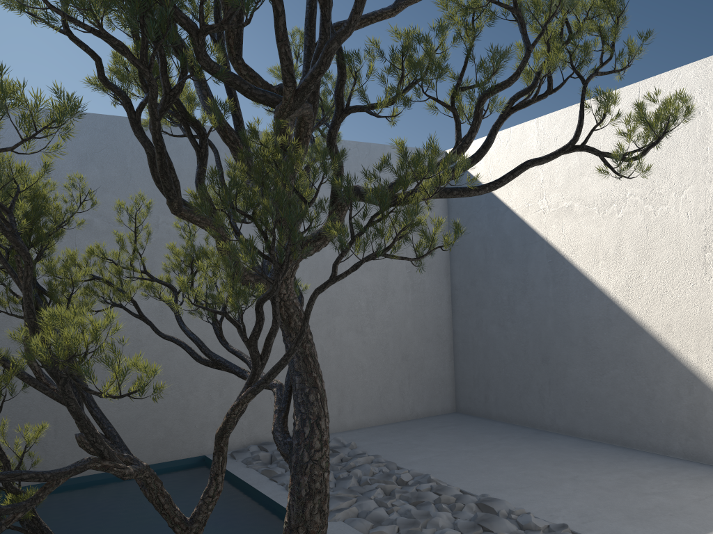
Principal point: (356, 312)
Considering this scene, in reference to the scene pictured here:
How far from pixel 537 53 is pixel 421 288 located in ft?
14.5

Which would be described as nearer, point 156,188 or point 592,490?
point 592,490

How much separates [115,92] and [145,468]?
3.87 ft

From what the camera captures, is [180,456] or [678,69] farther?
[180,456]

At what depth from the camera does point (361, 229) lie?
176 cm

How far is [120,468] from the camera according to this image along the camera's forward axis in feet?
5.72

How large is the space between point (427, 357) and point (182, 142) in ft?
10.2

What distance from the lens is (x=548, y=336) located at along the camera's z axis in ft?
17.7

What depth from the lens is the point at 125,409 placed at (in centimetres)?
481

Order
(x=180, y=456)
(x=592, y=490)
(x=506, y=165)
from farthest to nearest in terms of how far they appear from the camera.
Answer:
(x=506, y=165) > (x=180, y=456) > (x=592, y=490)

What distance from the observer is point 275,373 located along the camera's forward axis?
1824mm

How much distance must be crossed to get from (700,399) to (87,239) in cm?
459

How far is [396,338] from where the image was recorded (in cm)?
613

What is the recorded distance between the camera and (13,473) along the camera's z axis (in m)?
1.43

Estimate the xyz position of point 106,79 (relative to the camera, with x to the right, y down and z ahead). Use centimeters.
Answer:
(-74, -69, 182)

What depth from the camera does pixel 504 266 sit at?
580cm

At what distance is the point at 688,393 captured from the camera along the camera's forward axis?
433 centimetres

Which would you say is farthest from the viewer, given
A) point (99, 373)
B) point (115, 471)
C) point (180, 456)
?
point (180, 456)

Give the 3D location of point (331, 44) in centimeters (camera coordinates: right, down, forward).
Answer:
(-5, -59, 136)

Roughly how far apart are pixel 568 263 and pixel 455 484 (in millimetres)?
2223

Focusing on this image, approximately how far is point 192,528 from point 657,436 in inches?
146

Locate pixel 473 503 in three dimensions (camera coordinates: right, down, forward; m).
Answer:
(0.70, 1.15, 3.69)

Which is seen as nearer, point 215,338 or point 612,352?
point 612,352
